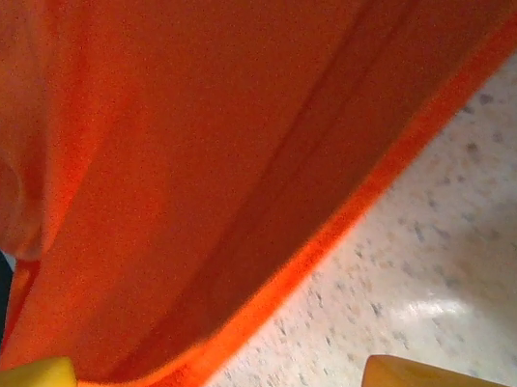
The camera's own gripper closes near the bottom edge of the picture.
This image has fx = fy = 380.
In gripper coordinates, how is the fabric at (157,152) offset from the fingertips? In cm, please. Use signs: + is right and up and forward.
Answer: -2, 4, 7
